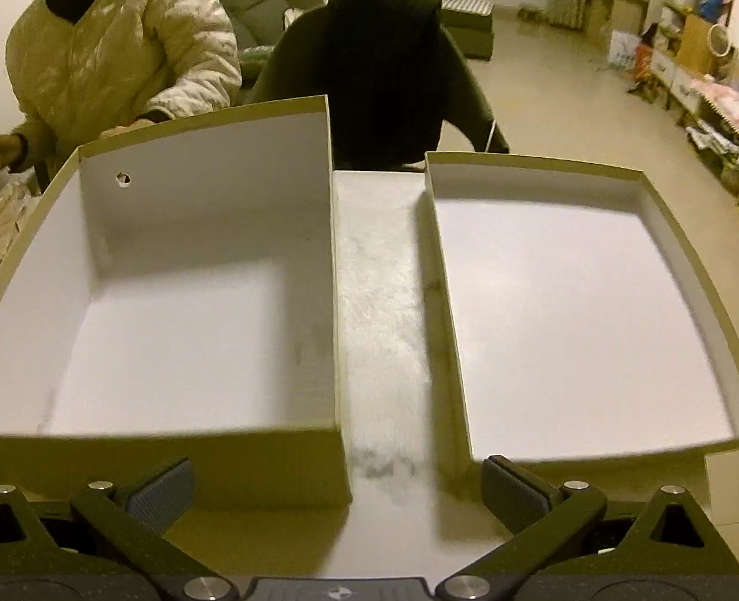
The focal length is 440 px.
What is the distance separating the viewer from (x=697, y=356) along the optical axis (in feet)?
0.987

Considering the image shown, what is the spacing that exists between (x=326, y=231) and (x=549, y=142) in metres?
1.983

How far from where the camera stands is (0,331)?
227 mm

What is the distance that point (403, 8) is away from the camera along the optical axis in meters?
0.707

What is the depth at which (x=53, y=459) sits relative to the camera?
161mm

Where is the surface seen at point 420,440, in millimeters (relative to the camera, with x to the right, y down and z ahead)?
(33, 88, 271)

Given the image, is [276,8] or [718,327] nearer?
[718,327]

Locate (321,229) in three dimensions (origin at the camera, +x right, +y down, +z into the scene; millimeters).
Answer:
(-42, -64, 391)

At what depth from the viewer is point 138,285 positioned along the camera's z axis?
36.0cm

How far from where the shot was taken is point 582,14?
3406mm

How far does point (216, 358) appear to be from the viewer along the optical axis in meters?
0.310

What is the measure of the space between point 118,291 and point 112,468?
236 millimetres

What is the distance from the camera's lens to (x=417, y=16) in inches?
28.17

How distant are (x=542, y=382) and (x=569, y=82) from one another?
301.0cm

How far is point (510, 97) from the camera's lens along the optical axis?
2292 millimetres

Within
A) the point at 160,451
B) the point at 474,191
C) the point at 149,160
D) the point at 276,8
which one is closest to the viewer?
the point at 160,451

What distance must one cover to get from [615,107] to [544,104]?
1.931 feet

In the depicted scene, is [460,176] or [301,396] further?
[460,176]

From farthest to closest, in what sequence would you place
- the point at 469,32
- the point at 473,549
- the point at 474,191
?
the point at 469,32 → the point at 474,191 → the point at 473,549

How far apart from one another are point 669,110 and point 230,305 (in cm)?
330.1

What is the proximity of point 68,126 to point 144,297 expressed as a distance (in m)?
0.600

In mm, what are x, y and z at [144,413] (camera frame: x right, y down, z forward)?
(-161, 78, 280)

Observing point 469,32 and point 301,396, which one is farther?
point 469,32
